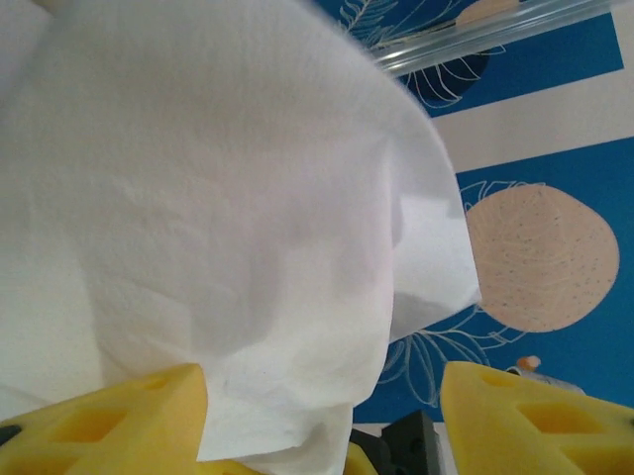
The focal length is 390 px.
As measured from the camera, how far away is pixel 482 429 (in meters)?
0.072

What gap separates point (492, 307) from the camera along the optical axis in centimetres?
60.0

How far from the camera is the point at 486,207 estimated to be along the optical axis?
650 millimetres

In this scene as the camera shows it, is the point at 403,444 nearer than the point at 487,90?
Yes

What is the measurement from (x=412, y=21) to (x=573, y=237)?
43.4 cm

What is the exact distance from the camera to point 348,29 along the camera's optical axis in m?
0.654

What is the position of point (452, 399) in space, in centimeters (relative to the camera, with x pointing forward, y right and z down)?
(8.7, 3.0, 3.7)

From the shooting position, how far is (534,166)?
0.626 metres

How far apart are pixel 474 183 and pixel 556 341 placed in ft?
0.909

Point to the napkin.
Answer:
(229, 217)

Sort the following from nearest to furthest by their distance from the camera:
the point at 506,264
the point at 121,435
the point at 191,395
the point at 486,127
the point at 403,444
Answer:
the point at 121,435 → the point at 191,395 → the point at 403,444 → the point at 506,264 → the point at 486,127

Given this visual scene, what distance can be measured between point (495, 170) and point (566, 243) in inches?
6.40

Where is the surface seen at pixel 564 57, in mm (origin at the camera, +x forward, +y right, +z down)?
(629, 402, -292)

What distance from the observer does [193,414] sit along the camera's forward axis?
0.283 feet

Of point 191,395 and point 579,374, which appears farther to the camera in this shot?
point 579,374

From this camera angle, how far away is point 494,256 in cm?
62.8

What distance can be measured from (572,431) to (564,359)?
57.6 cm

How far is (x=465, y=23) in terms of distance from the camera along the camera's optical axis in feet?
2.148
